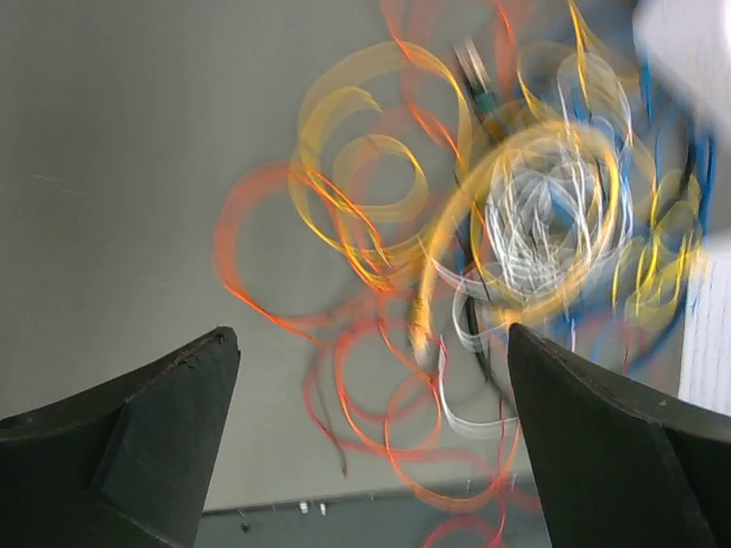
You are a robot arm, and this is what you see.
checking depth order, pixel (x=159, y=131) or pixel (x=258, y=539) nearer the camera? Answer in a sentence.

Out of pixel (x=159, y=131) and pixel (x=258, y=539), closest to the camera is pixel (x=159, y=131).

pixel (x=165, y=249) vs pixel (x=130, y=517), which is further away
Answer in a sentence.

Between pixel (x=165, y=249) and pixel (x=130, y=517), the object deeper in the scene is pixel (x=165, y=249).

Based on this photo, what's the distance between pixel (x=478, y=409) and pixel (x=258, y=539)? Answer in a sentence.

Pixel (x=258, y=539) lies at a distance from pixel (x=478, y=409) of about 0.192 m.

